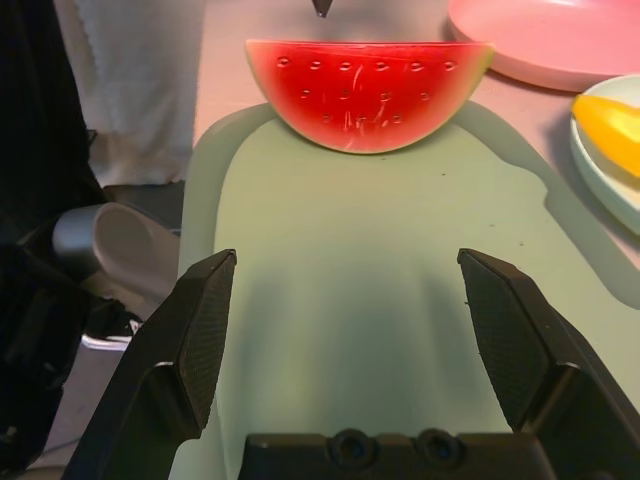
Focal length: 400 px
Question: Pixel (188,213) vs pixel (62,88): is the first one farther from the camera?
Answer: No.

Question: Which one is more distant from the lens: pixel (175,189) or pixel (58,311)?
Answer: Pixel (175,189).

Question: Is pixel (606,264) less than 40cm away from where the picture was taken?
Answer: Yes.

Question: Measure the straight-line distance from pixel (62,88) to pixel (134,45). Use centimetres. Round it.
Answer: 62cm.

Question: what's the real distance pixel (188,213) to pixel (175,189)
Use centimetres. Round it.
Answer: 109cm.

Question: Would you say pixel (134,45) is behind pixel (235,434), depth-wise, from the camera's view?
Answer: Yes.

Question: Between pixel (235,434) and pixel (606,264), what's the distance, in centimetres? Round it.
Answer: 19cm.

